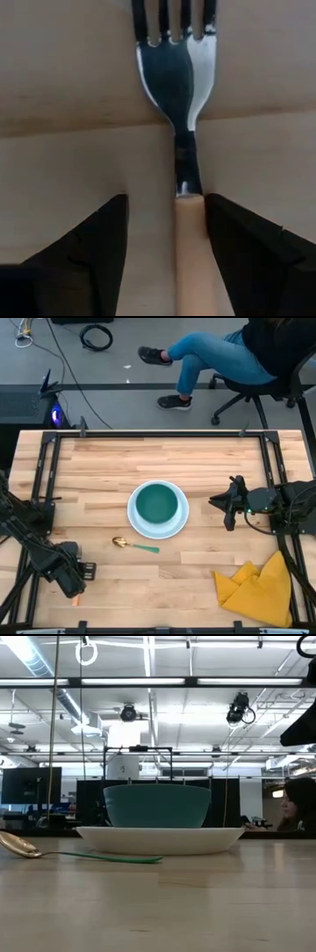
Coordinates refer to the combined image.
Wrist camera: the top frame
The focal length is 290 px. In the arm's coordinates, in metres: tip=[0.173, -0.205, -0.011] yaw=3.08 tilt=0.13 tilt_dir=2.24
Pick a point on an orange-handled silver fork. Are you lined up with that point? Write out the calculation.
Orange-handled silver fork: pixel (180, 79)
Spot straight below the gripper: (169, 210)
Offset right in the image ≈ 0.002 m
Offset up in the image ≈ 0.049 m
Image right, in the arm's axes = (cos(yaw), sin(yaw)) = (cos(3.08), sin(3.08)) = (-0.998, 0.062)
Image up, in the arm's axes = (-sin(yaw), cos(yaw)) = (-0.062, -0.998)
Move = offset right · image right + offset up · image up = 0.002 · (-0.998, 0.062) + 0.049 · (-0.062, -0.998) = (-0.005, -0.049) m
Target = tip + move = (0.173, -0.205) + (-0.005, -0.049) = (0.168, -0.254) m
Length of the move = √((-0.005)² + (-0.049)²) = 0.049 m
Lined up (within 0.02 m)? 0.049 ≥ 0.02, so no
